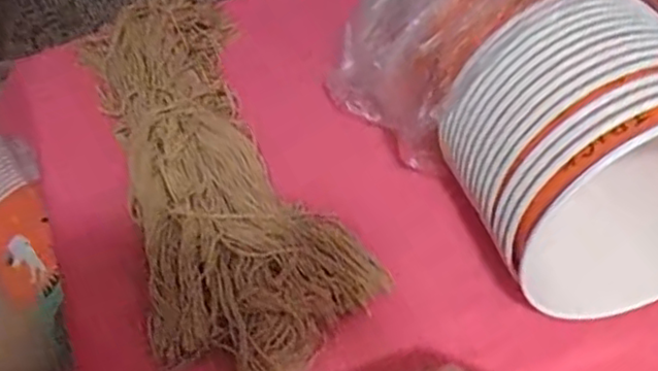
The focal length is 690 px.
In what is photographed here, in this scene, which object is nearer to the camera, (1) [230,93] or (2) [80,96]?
(1) [230,93]

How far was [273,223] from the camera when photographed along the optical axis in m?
0.455

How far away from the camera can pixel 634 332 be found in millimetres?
453

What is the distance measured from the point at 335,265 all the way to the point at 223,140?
12.9 cm

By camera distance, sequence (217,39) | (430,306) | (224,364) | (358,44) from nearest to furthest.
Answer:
(224,364), (430,306), (358,44), (217,39)

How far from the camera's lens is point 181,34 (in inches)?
24.36

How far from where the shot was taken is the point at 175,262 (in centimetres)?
44.4

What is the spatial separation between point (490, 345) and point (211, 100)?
0.295 meters

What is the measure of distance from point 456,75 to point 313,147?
0.612 feet

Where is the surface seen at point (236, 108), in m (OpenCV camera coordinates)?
(-0.078, -0.065, 0.577)

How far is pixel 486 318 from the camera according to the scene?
0.460m

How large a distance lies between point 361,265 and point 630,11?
0.769 ft

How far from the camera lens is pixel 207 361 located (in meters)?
0.417

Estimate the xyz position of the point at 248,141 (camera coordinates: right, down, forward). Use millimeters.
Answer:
(-59, -32, 499)

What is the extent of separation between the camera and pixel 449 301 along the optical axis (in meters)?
0.470

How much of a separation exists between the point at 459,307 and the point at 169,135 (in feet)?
0.789

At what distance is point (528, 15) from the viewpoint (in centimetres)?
43.6

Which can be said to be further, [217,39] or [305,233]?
[217,39]

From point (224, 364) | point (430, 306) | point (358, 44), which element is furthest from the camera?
point (358, 44)

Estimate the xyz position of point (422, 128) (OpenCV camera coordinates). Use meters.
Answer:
(0.064, -0.040, 0.474)

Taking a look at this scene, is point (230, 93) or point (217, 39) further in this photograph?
point (217, 39)

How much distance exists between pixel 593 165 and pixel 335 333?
0.182 meters

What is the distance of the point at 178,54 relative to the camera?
1.897 feet
